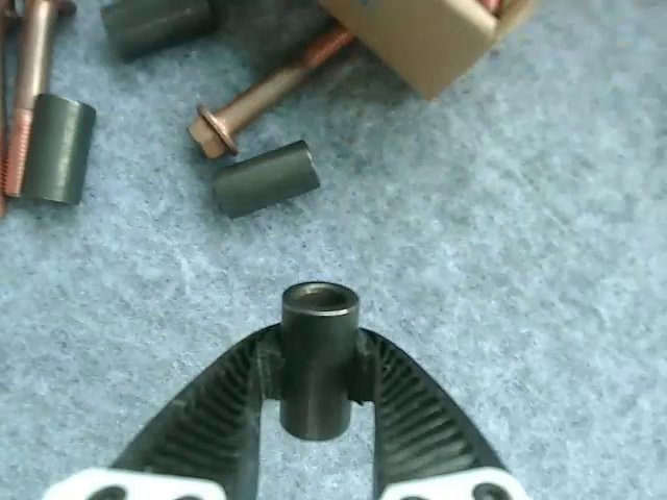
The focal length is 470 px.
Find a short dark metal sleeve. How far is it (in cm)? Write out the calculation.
Location: (320, 311)
Edge pixels: (318, 282), (318, 440)
Span in pixels = 440 − 282 = 158 px
Physical span ≈ 3.8 cm
Distance = focal length × physical span / span in pixels = 470 × 3.8 / 158 = 11.3 cm
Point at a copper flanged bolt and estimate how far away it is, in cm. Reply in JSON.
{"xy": [40, 15], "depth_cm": 15.4}
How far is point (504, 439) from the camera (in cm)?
18.1
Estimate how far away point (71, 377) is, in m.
0.170
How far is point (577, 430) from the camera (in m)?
0.184
